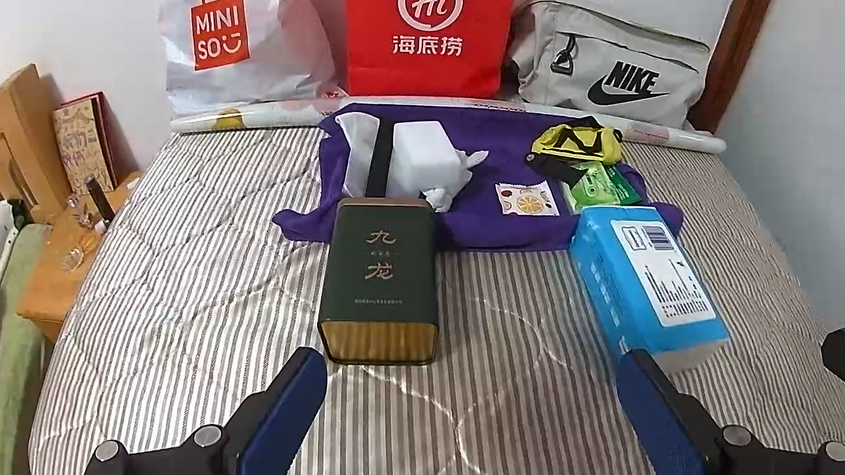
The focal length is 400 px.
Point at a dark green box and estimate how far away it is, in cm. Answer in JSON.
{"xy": [381, 273], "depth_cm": 26.9}
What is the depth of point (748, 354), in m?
0.333
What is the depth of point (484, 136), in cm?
50.6
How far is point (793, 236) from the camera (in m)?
0.560
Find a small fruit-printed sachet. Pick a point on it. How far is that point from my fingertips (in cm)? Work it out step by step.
Where the fingertips would meet: at (471, 348), depth ≈ 13.1 cm
Small fruit-printed sachet: at (526, 201), depth ≈ 43.0 cm
Forward = object depth - fingertip depth = 43.0 - 13.1 = 29.9 cm
Right of the fingertips ≈ 5.9 cm
Down from the fingertips ≈ -8.1 cm
Straight-line distance = sqrt(forward^2 + right^2 + down^2) = sqrt(29.9^2 + 5.9^2 + (-8.1)^2) = 31.5 cm
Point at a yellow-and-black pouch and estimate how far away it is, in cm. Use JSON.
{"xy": [577, 139], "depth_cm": 49.4}
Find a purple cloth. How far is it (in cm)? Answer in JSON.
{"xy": [478, 176], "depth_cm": 45.3}
